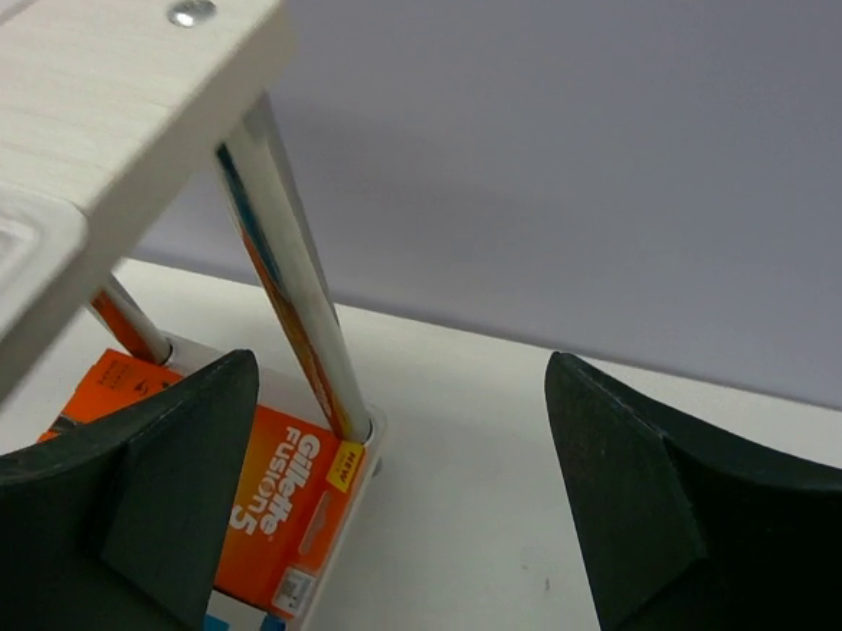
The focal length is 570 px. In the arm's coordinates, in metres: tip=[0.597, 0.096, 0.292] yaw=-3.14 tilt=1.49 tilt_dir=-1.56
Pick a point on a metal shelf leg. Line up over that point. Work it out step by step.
Metal shelf leg: pixel (290, 271)
Going straight down, the gripper lands at: (428, 559)
Gap right in the picture ≈ -0.042 m
Gap up in the picture ≈ 0.055 m
Picture right, in the arm's axes = (cos(yaw), sin(yaw)) = (cos(-3.14), sin(-3.14)) = (-1.000, -0.002)
Picture up, in the arm's axes = (-sin(yaw), cos(yaw)) = (0.002, -1.000)
Move = gap right · picture right + gap up · picture up = -0.042 · (-1.000, -0.002) + 0.055 · (0.002, -1.000) = (0.042, -0.055) m
Target = tip + move = (0.597, 0.096) + (0.042, -0.055) = (0.639, 0.041) m
Distance to move = √(0.042² + (-0.055)²) = 0.069 m
Already lined up (within 0.02 m)? 0.069 ≥ 0.02, so no
